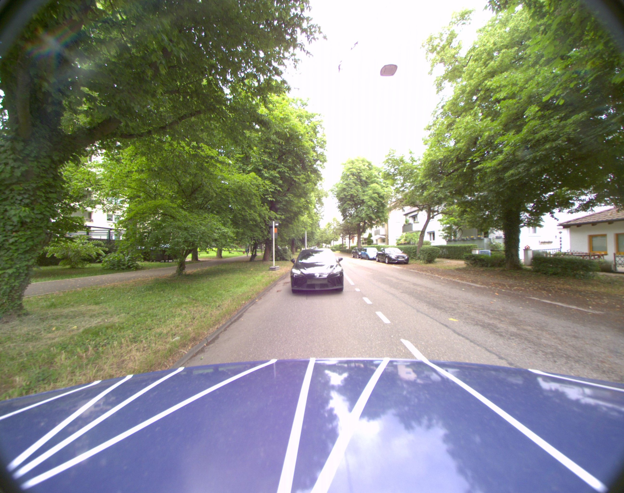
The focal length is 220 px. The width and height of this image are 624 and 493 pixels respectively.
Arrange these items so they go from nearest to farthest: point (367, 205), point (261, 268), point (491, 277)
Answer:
point (491, 277) < point (261, 268) < point (367, 205)

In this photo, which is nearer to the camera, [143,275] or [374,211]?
[143,275]

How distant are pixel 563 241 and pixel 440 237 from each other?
30.0ft

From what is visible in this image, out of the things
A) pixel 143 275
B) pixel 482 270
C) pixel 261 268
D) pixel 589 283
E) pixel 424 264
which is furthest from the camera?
pixel 424 264

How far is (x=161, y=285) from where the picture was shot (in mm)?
8517

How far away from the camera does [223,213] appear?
1006cm

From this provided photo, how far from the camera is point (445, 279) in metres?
10.5

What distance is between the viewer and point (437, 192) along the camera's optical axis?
392 inches

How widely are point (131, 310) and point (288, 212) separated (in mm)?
13031

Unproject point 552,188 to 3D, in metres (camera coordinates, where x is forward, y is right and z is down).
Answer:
(9.73, 10.63, -2.68)

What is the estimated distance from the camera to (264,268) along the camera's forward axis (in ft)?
49.8

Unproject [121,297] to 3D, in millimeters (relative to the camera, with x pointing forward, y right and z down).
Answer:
(6369, -5578, 1399)

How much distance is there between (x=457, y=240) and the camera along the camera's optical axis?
71.6ft

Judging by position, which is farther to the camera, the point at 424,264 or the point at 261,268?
the point at 424,264

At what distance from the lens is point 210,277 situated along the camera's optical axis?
11.1 metres

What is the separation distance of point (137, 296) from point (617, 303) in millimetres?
13681

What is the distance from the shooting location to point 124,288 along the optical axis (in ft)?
26.3

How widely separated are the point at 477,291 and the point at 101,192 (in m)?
13.4

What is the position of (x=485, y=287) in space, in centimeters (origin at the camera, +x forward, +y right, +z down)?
(829, 652, 146)

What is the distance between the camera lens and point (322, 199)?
4967 centimetres

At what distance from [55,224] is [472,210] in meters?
15.9

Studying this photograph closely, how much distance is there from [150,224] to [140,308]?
103 inches

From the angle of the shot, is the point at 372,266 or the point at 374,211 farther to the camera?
the point at 374,211
